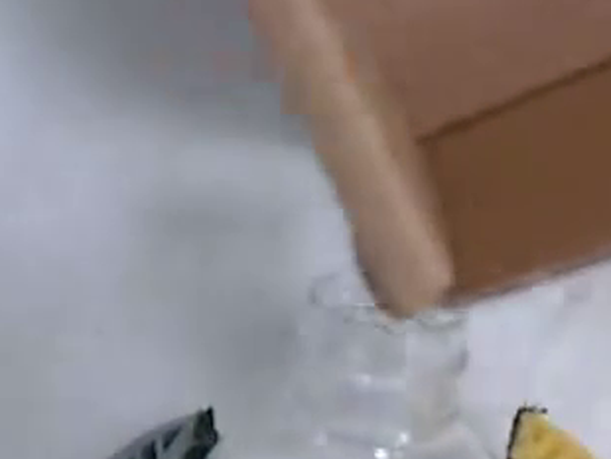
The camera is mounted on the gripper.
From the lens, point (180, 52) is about 11.7 cm away.
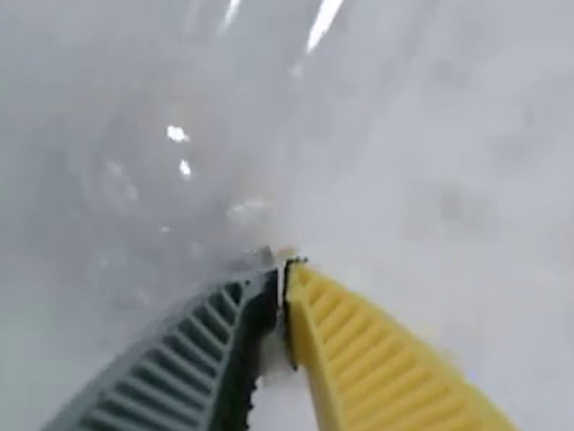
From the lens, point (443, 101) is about 12.3 cm away.
